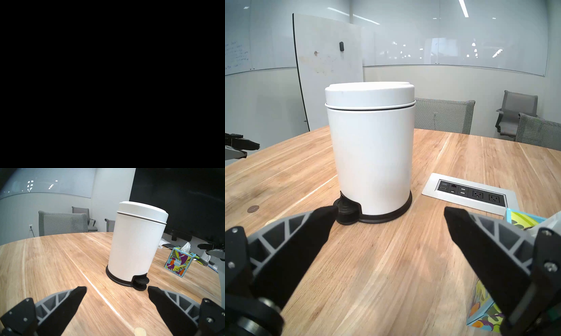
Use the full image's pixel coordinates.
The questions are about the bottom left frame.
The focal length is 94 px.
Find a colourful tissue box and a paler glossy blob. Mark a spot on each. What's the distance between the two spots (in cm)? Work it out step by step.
Colourful tissue box: pixel (179, 260), depth ≈ 47.4 cm
Paler glossy blob: pixel (139, 332), depth ≈ 20.6 cm
Difference in the image plane ≈ 32.8 cm
Depth difference = 47.4 − 20.6 = 26.8 cm
Straight-line distance = √(difference in the image plane² + depth difference²) = √(32.8² + 26.8²) = 42.4 cm
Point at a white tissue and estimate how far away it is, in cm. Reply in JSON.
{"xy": [186, 247], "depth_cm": 45.4}
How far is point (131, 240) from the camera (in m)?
0.275
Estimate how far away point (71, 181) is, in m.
1.774
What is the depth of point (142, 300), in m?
0.296
